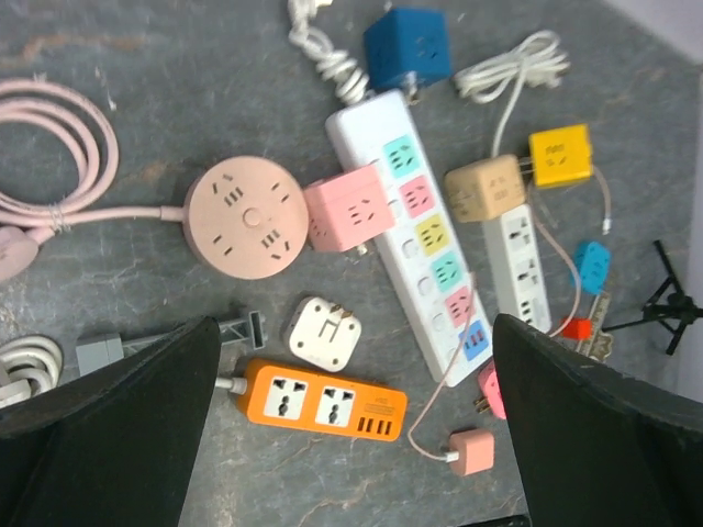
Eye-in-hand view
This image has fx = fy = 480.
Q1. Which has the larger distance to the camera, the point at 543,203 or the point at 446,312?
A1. the point at 543,203

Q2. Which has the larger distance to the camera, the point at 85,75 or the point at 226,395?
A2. the point at 226,395

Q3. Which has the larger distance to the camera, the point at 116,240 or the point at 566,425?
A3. the point at 116,240

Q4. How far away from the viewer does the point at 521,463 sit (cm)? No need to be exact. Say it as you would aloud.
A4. twelve centimetres

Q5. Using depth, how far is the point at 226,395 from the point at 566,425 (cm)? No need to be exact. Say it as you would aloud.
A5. thirty-six centimetres

